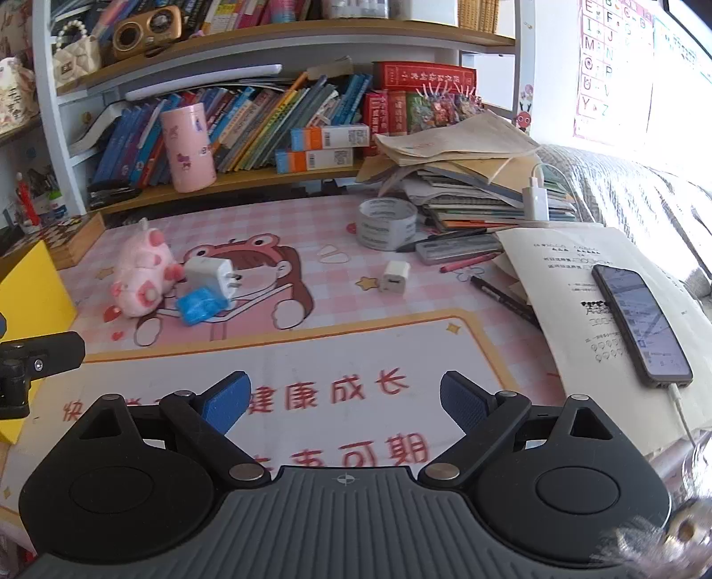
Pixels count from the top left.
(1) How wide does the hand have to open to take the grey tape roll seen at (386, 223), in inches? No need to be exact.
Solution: 3 in
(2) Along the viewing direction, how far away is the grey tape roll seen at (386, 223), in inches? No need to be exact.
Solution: 16 in
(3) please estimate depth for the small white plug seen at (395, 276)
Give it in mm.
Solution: 339 mm
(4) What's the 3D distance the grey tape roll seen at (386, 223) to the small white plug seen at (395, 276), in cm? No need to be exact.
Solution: 9 cm
